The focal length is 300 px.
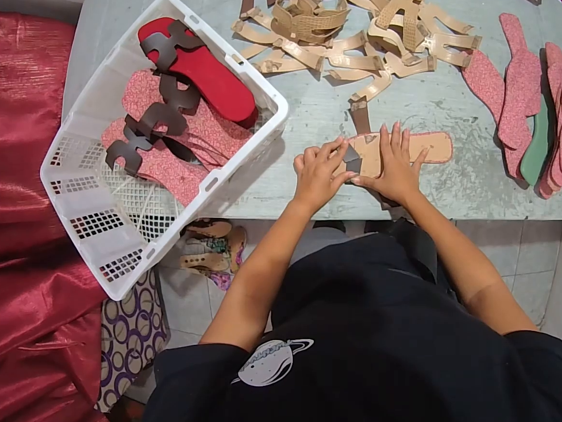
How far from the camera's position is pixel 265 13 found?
20.14 inches

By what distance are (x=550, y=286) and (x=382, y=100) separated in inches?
59.29

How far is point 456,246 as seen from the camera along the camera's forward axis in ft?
1.114

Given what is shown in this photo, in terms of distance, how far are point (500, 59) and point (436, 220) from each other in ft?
1.350

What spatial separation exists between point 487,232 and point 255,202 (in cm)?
115.6

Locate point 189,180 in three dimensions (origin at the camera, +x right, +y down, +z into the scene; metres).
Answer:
(-0.175, -0.056, 0.543)

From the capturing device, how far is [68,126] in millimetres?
474

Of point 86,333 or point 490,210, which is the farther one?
point 86,333

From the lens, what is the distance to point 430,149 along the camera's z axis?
496 millimetres

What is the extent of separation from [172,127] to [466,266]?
1.535 feet

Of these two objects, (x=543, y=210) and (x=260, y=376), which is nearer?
(x=260, y=376)

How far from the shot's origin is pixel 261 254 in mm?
408

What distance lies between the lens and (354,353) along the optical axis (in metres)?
0.199

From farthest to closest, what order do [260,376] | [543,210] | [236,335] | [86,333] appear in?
[86,333]
[543,210]
[236,335]
[260,376]

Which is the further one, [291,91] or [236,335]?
[291,91]

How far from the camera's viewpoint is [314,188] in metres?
0.495

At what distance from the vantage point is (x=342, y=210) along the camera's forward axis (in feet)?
1.784

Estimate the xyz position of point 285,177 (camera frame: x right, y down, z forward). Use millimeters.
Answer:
(9, -64, 561)

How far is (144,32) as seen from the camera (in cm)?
39.0

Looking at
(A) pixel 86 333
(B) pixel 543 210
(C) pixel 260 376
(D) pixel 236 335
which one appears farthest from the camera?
(A) pixel 86 333

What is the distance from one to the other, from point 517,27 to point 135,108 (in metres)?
0.786

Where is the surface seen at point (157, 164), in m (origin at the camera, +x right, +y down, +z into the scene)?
(-0.233, -0.085, 0.521)

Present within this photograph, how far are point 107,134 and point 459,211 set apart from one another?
2.256 feet
